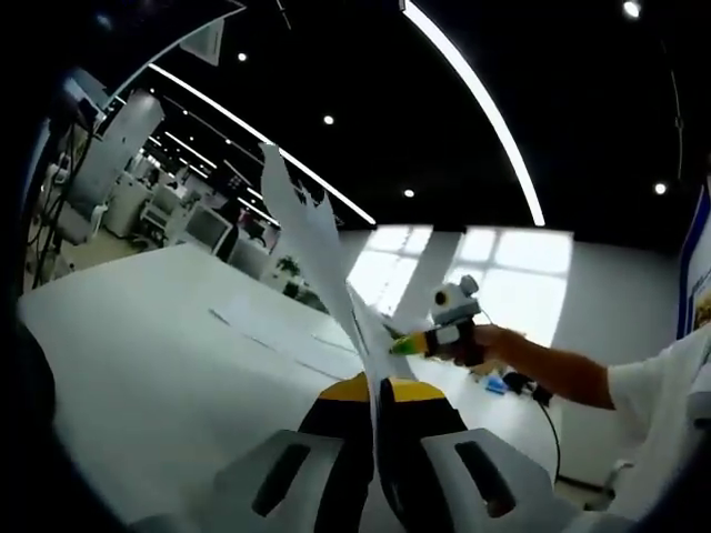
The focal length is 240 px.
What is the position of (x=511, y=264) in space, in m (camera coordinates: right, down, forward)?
(1.747, -0.029, 2.685)

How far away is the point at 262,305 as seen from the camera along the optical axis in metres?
0.557

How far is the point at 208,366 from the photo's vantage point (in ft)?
0.526

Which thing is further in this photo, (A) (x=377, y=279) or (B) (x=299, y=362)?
(A) (x=377, y=279)

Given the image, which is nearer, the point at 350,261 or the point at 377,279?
the point at 377,279

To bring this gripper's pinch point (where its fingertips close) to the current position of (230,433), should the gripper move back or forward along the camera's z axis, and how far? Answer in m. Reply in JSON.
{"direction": "back", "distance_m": 0.022}

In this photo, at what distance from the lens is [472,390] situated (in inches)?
30.48

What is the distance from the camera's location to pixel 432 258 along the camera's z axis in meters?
3.662

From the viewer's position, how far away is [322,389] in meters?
0.269

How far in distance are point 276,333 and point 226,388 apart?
0.261m

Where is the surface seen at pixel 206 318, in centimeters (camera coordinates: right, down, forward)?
(-23.9, 7.1, 25.7)

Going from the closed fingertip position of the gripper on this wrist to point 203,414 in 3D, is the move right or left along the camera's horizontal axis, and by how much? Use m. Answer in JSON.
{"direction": "left", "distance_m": 0.115}

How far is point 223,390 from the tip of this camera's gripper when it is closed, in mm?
139

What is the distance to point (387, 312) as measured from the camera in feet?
12.359

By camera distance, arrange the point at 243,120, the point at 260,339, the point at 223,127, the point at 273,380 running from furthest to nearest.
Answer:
1. the point at 223,127
2. the point at 243,120
3. the point at 260,339
4. the point at 273,380

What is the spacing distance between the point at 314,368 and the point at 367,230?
530.7cm

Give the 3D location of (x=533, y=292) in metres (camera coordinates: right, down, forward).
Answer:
(1.842, 0.300, 2.294)

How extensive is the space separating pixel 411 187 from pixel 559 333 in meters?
3.208

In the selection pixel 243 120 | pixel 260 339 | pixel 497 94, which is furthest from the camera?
pixel 243 120

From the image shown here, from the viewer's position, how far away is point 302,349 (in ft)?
1.313

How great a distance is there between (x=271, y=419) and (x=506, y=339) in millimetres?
369

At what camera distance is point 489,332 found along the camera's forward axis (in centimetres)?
34.7

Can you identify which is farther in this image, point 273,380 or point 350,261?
point 350,261

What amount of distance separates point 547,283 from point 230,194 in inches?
159.20

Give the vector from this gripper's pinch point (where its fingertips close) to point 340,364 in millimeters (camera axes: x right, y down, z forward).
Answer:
(-68, 140, 299)

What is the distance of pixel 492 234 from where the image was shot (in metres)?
3.106

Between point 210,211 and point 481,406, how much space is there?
2288mm
